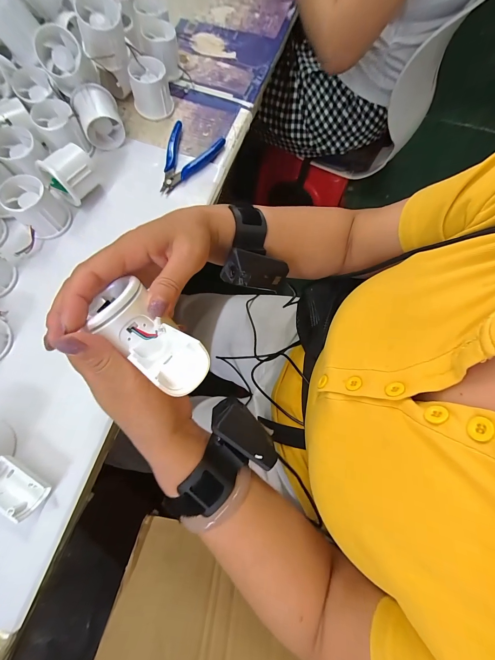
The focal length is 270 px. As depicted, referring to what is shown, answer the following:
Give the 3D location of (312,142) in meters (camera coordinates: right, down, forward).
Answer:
(0.160, -0.464, 0.668)

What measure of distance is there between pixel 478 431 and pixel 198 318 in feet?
1.55

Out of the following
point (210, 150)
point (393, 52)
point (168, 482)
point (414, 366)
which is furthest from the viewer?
point (393, 52)

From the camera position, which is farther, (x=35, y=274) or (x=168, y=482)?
(x=35, y=274)

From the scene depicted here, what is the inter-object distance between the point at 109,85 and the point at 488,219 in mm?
507

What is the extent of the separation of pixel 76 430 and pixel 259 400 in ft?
0.82

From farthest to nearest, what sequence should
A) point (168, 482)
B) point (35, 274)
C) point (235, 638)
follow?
point (35, 274) > point (235, 638) > point (168, 482)

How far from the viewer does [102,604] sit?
1.957 feet

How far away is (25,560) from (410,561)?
13.22 inches

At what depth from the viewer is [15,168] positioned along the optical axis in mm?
337

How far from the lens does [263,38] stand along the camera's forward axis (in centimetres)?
48.7

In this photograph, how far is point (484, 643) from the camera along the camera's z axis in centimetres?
12.0

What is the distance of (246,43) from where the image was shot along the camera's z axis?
48.5 centimetres

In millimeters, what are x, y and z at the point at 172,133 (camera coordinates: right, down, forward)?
(-110, -290, 400)

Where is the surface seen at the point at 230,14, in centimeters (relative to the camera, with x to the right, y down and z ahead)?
(-3.2, -59.3, 50.8)

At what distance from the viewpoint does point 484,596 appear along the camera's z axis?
4.91 inches

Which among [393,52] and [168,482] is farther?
[393,52]

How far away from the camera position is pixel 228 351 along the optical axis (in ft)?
1.61

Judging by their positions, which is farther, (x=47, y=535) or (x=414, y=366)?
(x=47, y=535)

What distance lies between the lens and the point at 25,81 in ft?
1.18

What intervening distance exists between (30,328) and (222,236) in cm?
25.7

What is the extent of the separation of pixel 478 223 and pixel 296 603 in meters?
0.32

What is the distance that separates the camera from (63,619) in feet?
1.87
